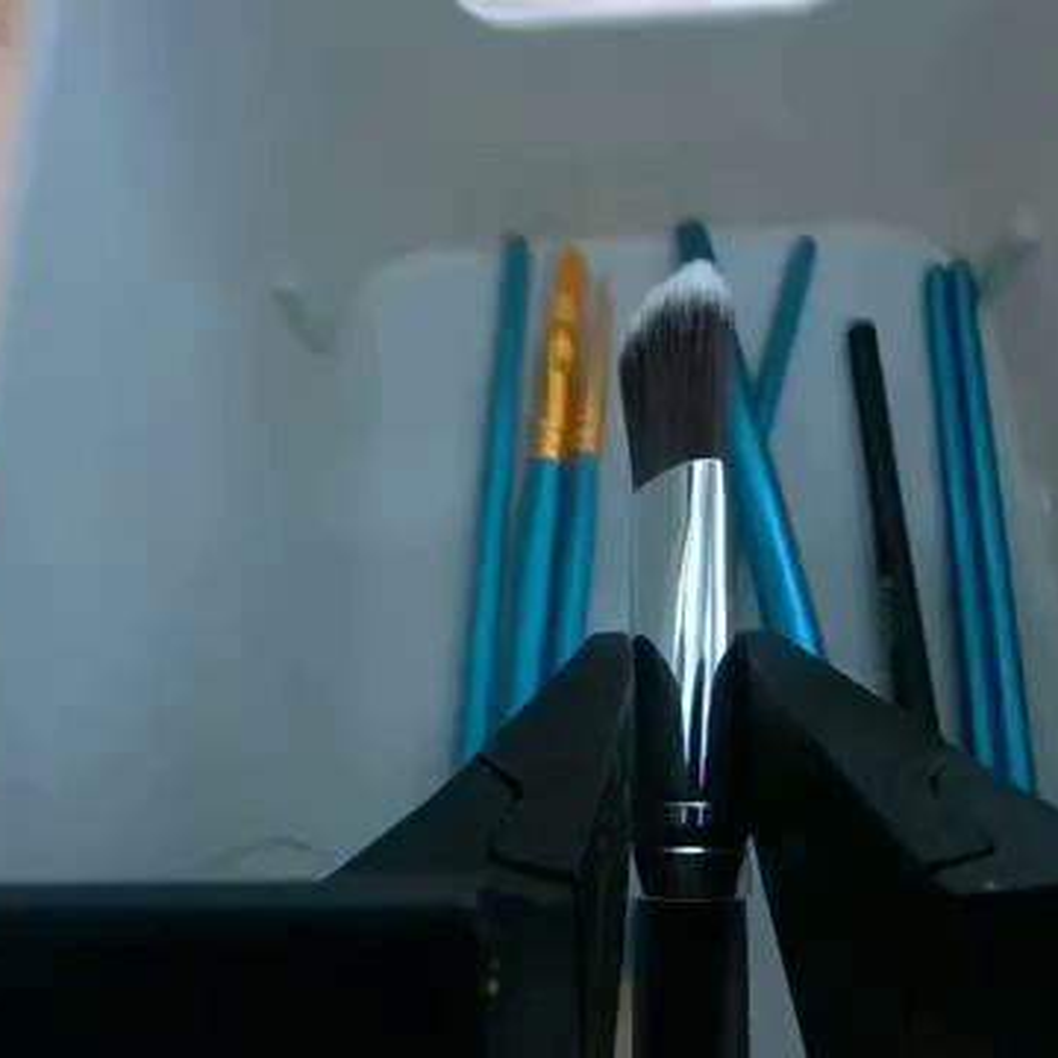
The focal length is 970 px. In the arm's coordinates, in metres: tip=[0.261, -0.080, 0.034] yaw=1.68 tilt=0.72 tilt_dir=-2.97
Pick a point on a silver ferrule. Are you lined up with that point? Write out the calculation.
Silver ferrule: at (680, 515)
Where the gripper would land if lowered straight down: (700, 694)
Gap right in the picture ≈ -0.002 m
Gap up in the picture ≈ 0.016 m
Picture right, in the arm's axes = (cos(yaw), sin(yaw)) = (cos(1.68), sin(1.68)) = (-0.109, 0.994)
Picture up, in the arm's axes = (-sin(yaw), cos(yaw)) = (-0.994, -0.109)
Move = gap right × picture right + gap up × picture up = -0.002 × (-0.109, 0.994) + 0.016 × (-0.994, -0.109) = (-0.016, -0.004) m
Target = tip + move = (0.261, -0.080) + (-0.016, -0.004) = (0.245, -0.084) m
Length of the move = √((-0.016)² + (-0.004)²) = 0.016 m
Lined up (within 0.02 m)? 0.016 < 0.02, so yes
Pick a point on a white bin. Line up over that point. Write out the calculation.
White bin: at (295, 151)
Where the gripper would land if lowered straight down: (700, 694)
Gap right in the picture ≈ -0.062 m
Gap up in the picture ≈ 0.089 m
Picture right, in the arm's axes = (cos(yaw), sin(yaw)) = (cos(1.68), sin(1.68)) = (-0.109, 0.994)
Picture up, in the arm's axes = (-sin(yaw), cos(yaw)) = (-0.994, -0.109)
Move = gap right × picture right + gap up × picture up = -0.062 × (-0.109, 0.994) + 0.089 × (-0.994, -0.109) = (-0.082, -0.071) m
Target = tip + move = (0.261, -0.080) + (-0.082, -0.071) = (0.179, -0.151) m
Length of the move = √((-0.082)² + (-0.071)²) = 0.108 m
Lined up to begin with (within 0.02 m)? 0.108 ≥ 0.02, so no
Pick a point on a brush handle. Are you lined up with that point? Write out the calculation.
Brush handle: at (515, 260)
Where the gripper would land if lowered straight down: (700, 694)
Gap right in the picture ≈ -0.031 m
Gap up in the picture ≈ 0.092 m
Picture right, in the arm's axes = (cos(yaw), sin(yaw)) = (cos(1.68), sin(1.68)) = (-0.109, 0.994)
Picture up, in the arm's axes = (-sin(yaw), cos(yaw)) = (-0.994, -0.109)
Move = gap right × picture right + gap up × picture up = -0.031 × (-0.109, 0.994) + 0.092 × (-0.994, -0.109) = (-0.088, -0.041) m
Target = tip + move = (0.261, -0.080) + (-0.088, -0.041) = (0.173, -0.121) m
Length of the move = √((-0.088)² + (-0.041)²) = 0.097 m
Lined up (within 0.02 m)? 0.097 ≥ 0.02, so no
